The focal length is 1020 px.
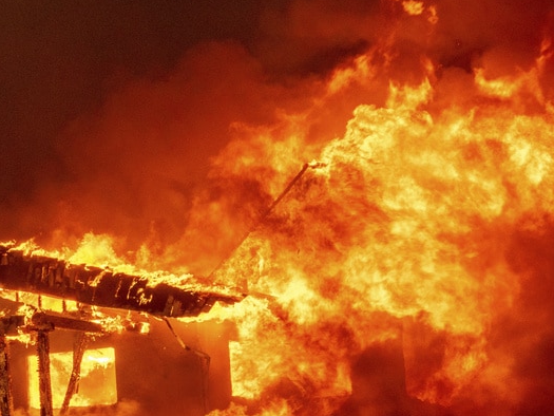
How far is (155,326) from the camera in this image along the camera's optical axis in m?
19.5

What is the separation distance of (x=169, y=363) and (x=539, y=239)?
8008mm

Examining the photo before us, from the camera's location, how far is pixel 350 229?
1850 centimetres

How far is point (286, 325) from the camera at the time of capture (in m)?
19.0

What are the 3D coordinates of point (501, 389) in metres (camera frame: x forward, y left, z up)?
(21.83, -4.77, -3.85)

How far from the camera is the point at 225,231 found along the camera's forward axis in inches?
818

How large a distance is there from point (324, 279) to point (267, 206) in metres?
1.91

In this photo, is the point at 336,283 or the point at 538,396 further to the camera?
the point at 538,396

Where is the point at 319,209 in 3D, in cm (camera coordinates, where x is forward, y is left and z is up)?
(1874, -76, -3)

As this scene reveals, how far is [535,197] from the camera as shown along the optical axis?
19.0 m

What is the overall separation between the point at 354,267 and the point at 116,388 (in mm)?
5468

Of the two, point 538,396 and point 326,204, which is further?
point 538,396

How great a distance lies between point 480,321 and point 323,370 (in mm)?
3250

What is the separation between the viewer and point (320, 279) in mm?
18739

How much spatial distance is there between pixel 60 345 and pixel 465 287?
842 cm

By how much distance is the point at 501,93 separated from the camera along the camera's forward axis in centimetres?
1867

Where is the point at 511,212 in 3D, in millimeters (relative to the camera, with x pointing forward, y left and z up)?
(19057, -4291, -96)

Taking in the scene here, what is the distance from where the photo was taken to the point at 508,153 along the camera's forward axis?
729 inches

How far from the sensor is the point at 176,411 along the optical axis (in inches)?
759

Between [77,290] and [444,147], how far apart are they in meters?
7.22
